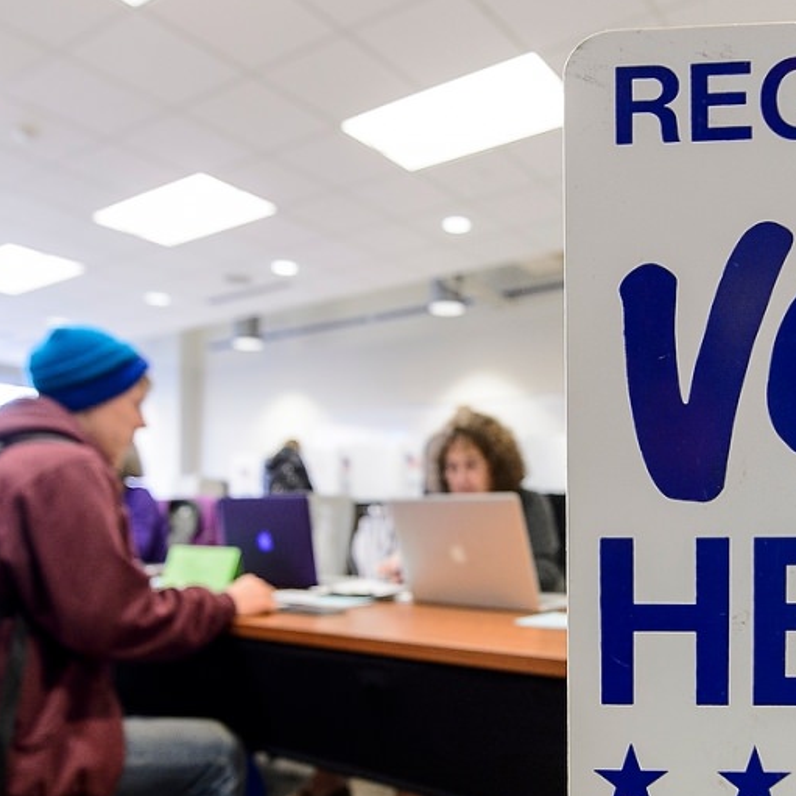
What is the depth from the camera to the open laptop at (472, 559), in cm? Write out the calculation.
Edges: (384, 502), (539, 607)
Real size across the line of sight: about 40.1 cm
Size in the image = sqrt((539 - 384)^2 + (607 - 502)^2) = 187 px
Focal length: about 750 px
Depth = focal length * real size / size in the image = 750 * 40.1 / 187 = 160.8 cm
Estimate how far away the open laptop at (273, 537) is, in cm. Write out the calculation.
Edges: (222, 542), (314, 542)
Real size across the line of sight: about 23.3 cm
Size in the image = 314 - 222 = 92 px
Depth = focal length * real size / size in the image = 750 * 23.3 / 92 = 189.9 cm
